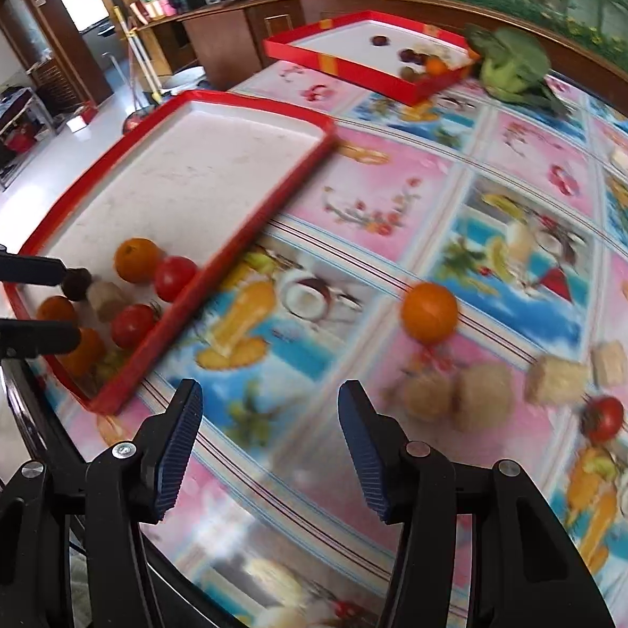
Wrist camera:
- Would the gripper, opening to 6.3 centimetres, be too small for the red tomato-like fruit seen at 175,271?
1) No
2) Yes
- 1
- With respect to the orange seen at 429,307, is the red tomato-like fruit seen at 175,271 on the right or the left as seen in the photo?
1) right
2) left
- 2
